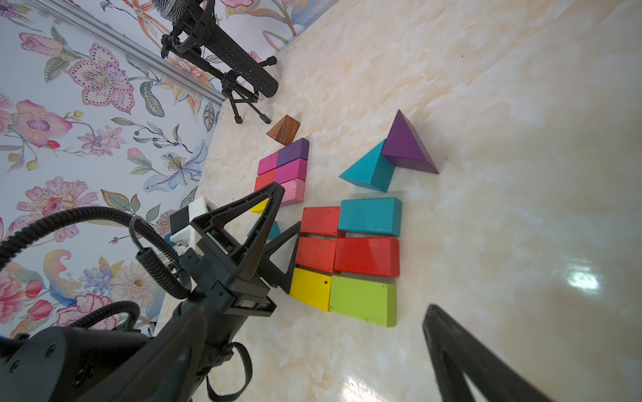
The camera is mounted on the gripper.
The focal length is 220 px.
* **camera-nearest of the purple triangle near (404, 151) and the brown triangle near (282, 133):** The purple triangle
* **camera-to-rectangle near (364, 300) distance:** 190 millimeters
